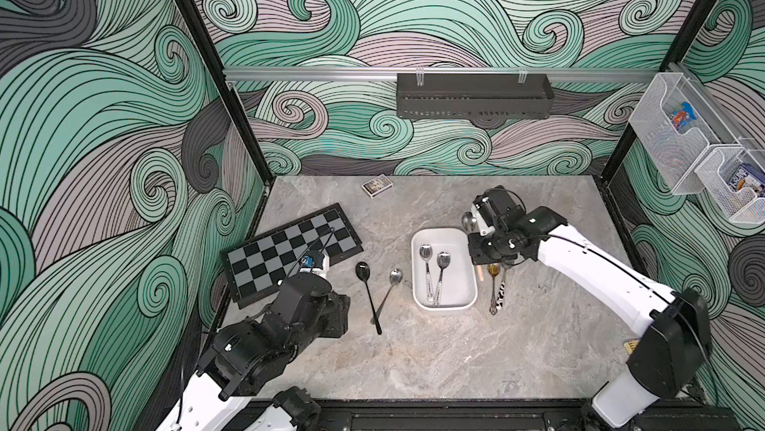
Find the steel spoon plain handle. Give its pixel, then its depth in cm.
(396, 275), 97.3 cm
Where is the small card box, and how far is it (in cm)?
(375, 186), 119.1 cm
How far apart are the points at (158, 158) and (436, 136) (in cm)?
74.0
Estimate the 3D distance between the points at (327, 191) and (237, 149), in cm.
29.7
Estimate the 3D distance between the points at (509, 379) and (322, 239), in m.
0.612
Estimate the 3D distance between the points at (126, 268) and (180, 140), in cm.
31.6
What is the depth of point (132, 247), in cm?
69.4
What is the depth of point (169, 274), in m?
0.795
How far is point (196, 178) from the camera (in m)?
0.897
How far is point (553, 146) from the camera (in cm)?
118.3
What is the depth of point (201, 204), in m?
0.916
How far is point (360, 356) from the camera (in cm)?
85.5
